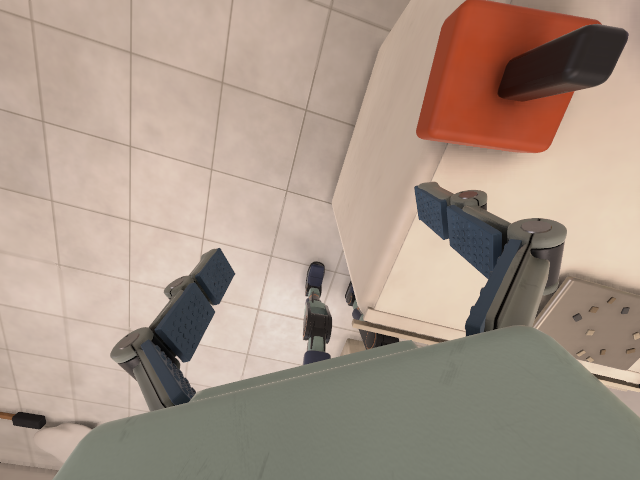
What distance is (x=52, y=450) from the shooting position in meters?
1.70

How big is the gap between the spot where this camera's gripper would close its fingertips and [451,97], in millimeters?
207

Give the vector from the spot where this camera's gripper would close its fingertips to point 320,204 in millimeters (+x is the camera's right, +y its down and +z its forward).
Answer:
(4, -171, 1027)

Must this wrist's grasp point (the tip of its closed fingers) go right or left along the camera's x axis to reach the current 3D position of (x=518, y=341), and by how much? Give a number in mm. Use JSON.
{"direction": "right", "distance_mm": 33}

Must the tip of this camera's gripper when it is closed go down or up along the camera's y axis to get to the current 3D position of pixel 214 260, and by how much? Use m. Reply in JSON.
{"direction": "down", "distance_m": 0.018}

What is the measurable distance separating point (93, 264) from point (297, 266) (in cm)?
109.3

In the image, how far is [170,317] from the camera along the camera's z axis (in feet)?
0.38

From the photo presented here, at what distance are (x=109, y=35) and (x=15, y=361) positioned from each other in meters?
2.02

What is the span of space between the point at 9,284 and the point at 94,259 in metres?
0.54

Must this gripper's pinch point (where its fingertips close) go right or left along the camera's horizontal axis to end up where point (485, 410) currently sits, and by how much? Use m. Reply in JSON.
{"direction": "right", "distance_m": 0.024}

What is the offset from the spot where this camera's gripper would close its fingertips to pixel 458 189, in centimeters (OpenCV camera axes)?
(18.8, -6.3, 15.7)

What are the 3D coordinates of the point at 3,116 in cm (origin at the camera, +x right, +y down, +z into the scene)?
(-135.6, -52.9, 103.9)

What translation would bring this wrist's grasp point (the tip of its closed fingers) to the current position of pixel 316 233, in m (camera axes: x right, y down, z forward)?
(-0.017, -0.029, 1.082)

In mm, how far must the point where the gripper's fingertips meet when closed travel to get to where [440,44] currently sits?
252

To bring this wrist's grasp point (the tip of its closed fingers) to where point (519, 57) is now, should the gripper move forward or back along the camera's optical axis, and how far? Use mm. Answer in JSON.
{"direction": "forward", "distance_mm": 45}

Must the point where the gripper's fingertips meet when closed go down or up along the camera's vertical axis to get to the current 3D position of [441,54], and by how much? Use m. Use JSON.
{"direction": "up", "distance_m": 0.186}

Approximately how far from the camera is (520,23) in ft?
0.73

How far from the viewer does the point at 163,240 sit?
1.26 m

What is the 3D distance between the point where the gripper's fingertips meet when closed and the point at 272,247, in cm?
113.7

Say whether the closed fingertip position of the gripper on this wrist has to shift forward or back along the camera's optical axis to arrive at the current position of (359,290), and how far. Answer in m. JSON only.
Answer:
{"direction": "forward", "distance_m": 0.259}
